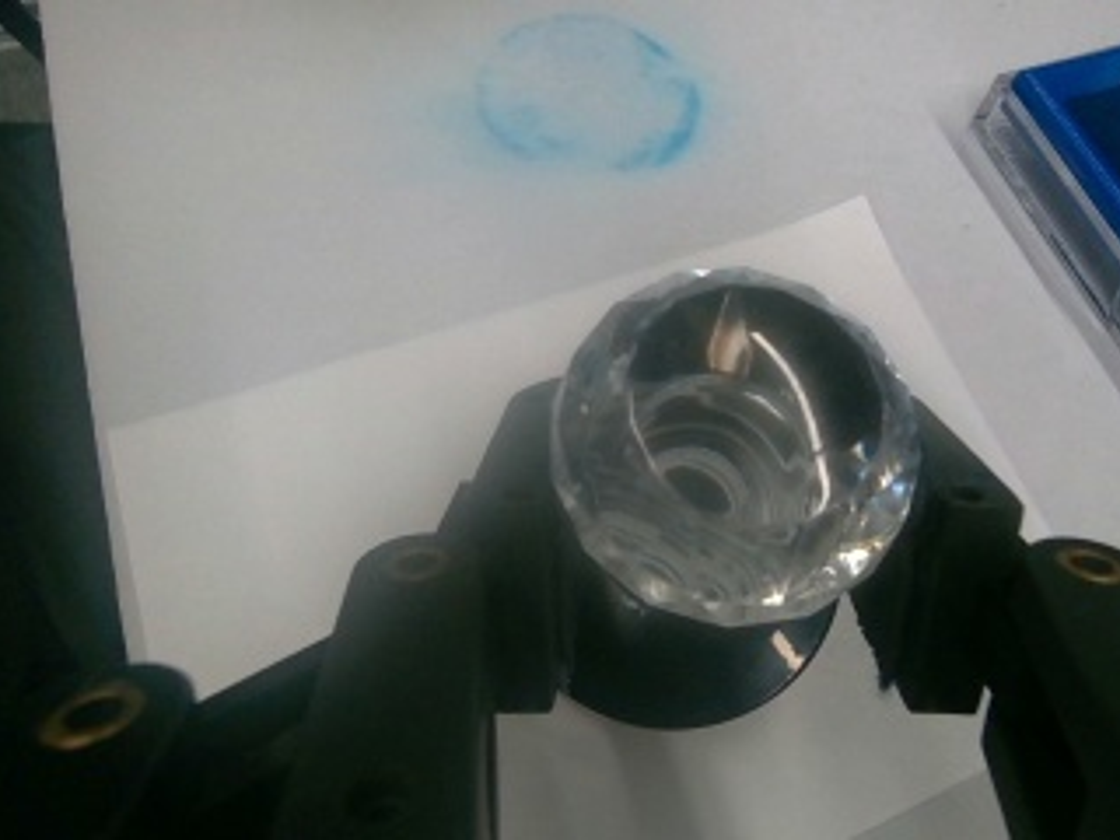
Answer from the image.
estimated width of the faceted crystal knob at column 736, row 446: 1.7 in
